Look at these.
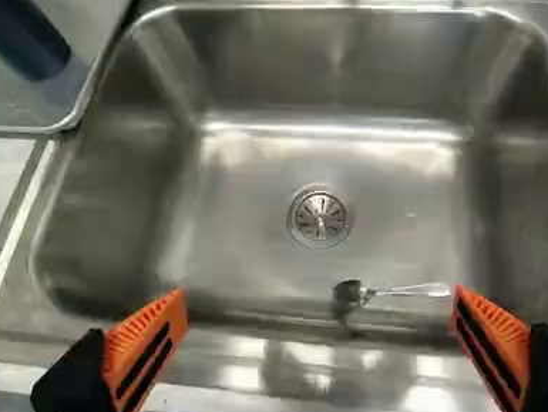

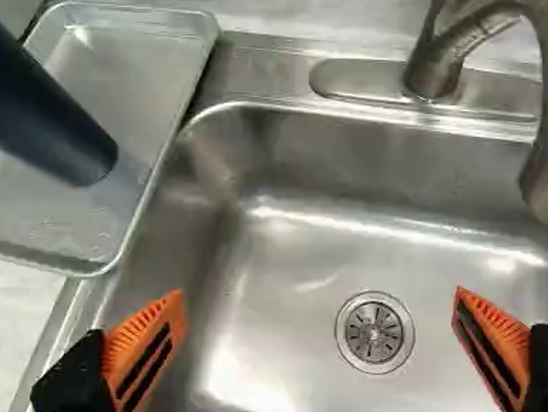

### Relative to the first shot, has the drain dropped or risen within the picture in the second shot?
Dropped

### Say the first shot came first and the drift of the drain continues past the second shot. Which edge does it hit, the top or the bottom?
The bottom

